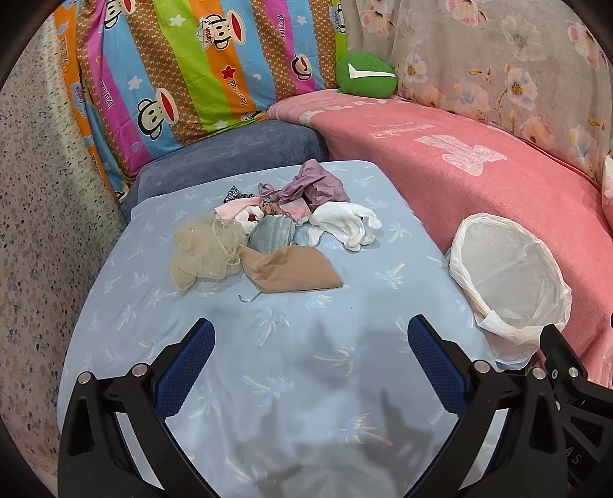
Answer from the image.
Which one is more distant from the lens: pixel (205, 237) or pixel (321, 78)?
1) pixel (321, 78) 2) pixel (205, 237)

1)

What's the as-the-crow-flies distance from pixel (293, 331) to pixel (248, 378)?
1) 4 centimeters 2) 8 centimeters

2)

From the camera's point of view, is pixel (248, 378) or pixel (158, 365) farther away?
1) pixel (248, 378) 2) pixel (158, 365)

1)

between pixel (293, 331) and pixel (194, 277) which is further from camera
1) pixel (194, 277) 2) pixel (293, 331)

1)

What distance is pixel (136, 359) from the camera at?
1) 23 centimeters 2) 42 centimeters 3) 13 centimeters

1)

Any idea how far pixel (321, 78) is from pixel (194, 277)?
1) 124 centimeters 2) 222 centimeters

1)

